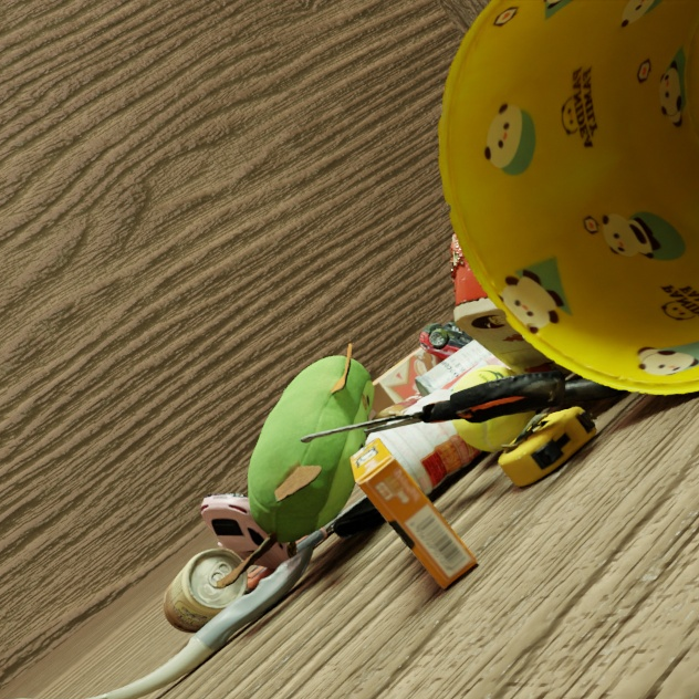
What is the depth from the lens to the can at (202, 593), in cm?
95.0
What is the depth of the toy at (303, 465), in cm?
85.9
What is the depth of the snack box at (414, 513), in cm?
60.2
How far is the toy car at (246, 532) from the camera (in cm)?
92.8
